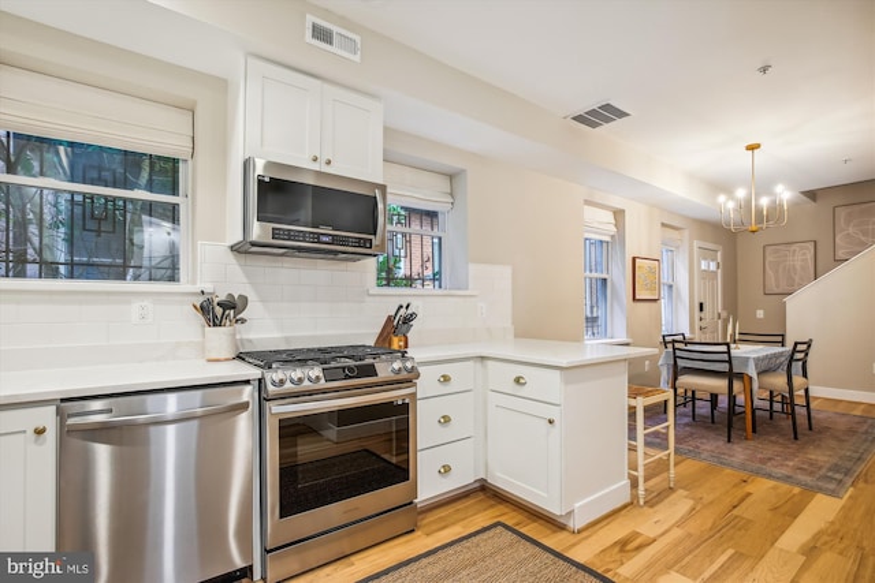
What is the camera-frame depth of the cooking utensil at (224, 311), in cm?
215.2
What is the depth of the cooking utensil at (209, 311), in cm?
212.3
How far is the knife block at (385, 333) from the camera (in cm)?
268.8
